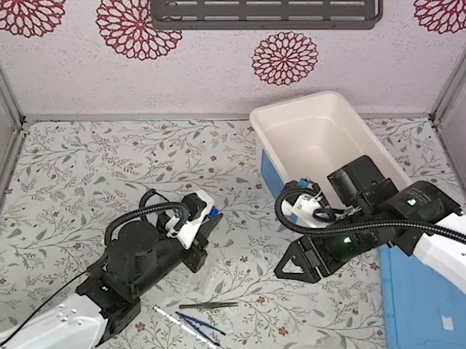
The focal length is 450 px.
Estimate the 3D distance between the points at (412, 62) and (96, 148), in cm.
85.4
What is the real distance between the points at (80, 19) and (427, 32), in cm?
83.8
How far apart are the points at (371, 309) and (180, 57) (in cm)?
73.2
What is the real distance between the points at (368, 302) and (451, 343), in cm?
16.5
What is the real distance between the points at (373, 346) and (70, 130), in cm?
89.0
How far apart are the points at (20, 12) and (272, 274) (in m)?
0.822
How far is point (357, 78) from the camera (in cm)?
119.3
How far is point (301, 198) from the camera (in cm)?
67.9
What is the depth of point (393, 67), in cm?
117.2
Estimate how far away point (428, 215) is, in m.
0.522
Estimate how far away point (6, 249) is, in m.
0.988
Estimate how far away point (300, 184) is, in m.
0.693
